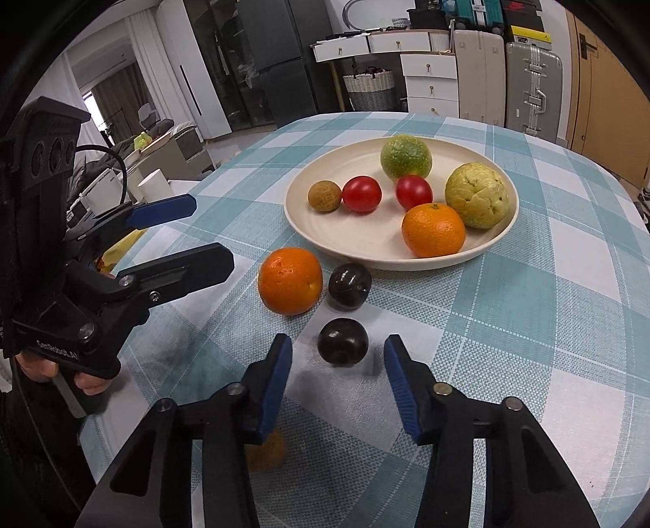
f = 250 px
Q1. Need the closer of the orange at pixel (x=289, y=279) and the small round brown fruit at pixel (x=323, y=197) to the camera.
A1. the orange

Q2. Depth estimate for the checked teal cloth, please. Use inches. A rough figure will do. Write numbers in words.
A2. four inches

